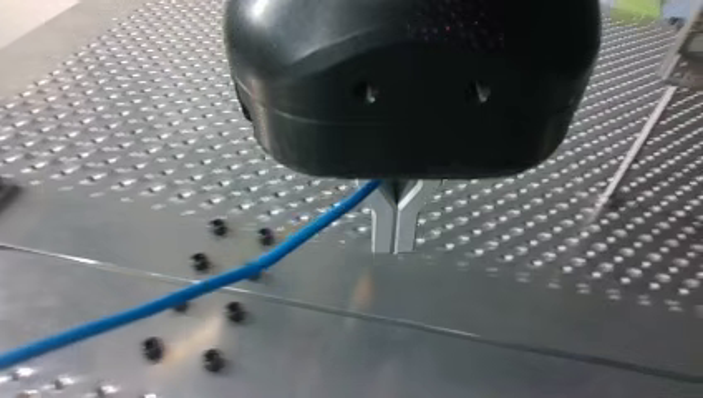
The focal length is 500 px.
**Question:** How far is the point at 37,307 from where the picture was taken?
**Answer:** about 25.7 cm

**Question:** Give me the depth of the point at 264,186.
**Answer:** about 35.6 cm

**Question:** What distance separates the point at 581,201 from the camera?
**Answer:** about 39.8 cm

**Question:** Which of the point at 193,194 and the point at 143,121 is the camera farther from?
**Answer:** the point at 143,121

**Question:** For this image, determine the depth of the point at 171,110.
**Answer:** about 41.1 cm

**Question:** How far back from the lens is the point at 242,120?
**Answer:** about 41.7 cm

**Question:** Based on this photo, what's the distance between the point at 37,307 and the point at 171,110?
**Answer:** about 20.4 cm

**Question:** What's the distance between the point at 242,120 and the point at 193,194?
**Answer:** about 10.3 cm

